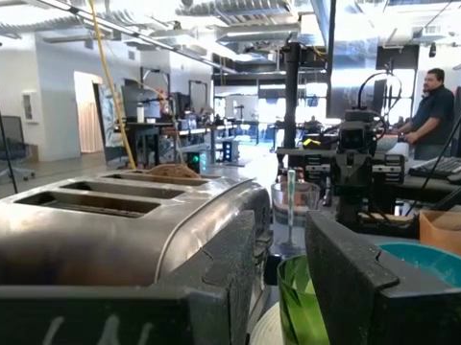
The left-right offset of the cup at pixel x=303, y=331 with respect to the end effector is 3.4 centimeters right.
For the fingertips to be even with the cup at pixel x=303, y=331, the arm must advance 11.8 centimeters.
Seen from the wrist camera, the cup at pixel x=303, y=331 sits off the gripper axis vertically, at 17.2 centimeters down.
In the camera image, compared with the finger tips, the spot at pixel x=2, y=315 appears lower.
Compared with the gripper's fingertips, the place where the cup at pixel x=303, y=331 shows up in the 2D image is lower.
